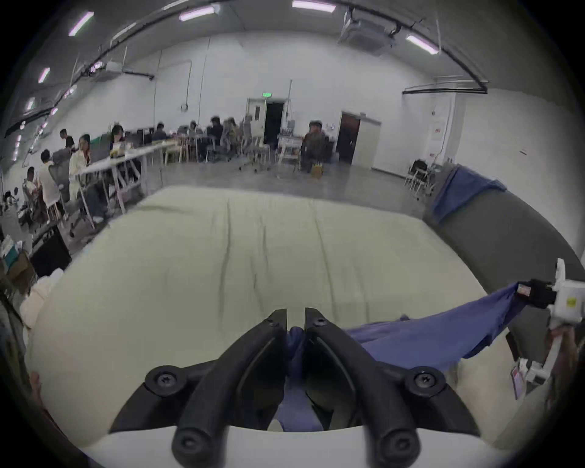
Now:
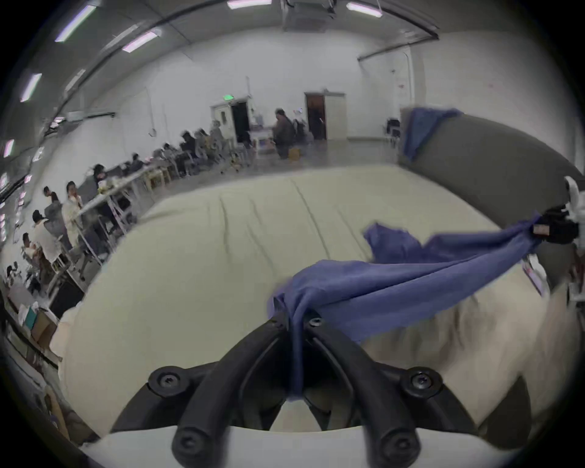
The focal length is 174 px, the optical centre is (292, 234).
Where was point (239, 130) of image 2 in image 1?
[268, 131]
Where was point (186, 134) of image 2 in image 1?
[215, 119]
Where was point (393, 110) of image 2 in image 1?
[423, 152]
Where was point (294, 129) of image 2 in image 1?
[325, 145]
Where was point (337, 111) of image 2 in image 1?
[369, 138]
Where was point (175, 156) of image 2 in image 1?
[199, 138]
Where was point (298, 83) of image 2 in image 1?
[338, 100]
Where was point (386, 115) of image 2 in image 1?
[415, 155]
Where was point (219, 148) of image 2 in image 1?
[244, 143]
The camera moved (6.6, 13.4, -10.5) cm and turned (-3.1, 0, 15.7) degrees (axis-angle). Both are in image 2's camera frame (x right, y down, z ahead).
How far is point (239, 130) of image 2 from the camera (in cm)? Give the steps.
Same point in image 1: (268, 131)
Lens distortion: too large to triangulate
Depth ≈ 560.4 cm
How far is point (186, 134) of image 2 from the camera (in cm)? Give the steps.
Same point in image 1: (215, 119)
Lens distortion: too large to triangulate
Depth ≈ 344.3 cm
